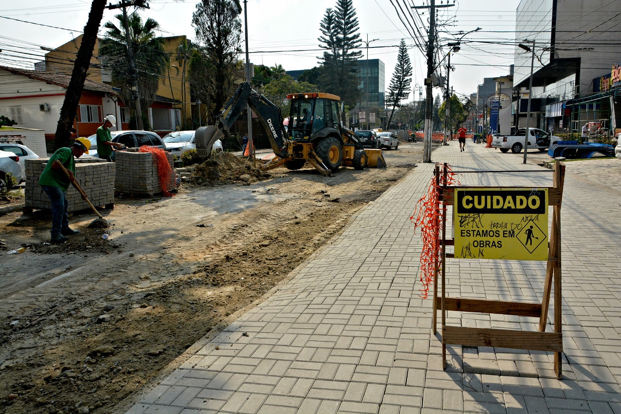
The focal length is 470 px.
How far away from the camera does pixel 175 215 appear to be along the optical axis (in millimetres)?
10617

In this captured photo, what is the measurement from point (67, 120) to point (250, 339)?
9725 millimetres

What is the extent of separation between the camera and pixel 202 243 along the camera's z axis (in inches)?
333

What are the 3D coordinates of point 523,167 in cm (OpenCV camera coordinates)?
(969, -180, 2153)

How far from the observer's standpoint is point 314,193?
14.6 metres

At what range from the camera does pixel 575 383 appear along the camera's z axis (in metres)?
3.34

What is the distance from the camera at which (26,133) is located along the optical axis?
20.2 metres

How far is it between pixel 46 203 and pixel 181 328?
6.47 m

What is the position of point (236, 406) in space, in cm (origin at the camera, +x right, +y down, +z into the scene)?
(-51, 138, 326)

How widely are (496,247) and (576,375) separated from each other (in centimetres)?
109

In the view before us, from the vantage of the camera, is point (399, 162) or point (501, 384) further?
point (399, 162)

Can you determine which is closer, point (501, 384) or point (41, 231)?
point (501, 384)

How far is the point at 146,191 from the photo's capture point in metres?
12.3

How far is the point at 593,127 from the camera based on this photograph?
33250 millimetres

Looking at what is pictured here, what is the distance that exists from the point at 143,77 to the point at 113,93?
2.98 metres

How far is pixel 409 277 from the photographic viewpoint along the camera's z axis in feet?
18.9

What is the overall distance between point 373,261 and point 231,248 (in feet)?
9.41

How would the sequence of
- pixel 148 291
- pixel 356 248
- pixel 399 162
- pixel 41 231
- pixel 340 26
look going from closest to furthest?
pixel 148 291
pixel 356 248
pixel 41 231
pixel 399 162
pixel 340 26

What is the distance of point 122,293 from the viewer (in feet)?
19.4

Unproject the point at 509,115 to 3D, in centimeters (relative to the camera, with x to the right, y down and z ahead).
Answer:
(2909, -1331, 6900)

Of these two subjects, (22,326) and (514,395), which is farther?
(22,326)

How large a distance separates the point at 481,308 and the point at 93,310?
4.16 metres

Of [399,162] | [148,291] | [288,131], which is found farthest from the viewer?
[399,162]
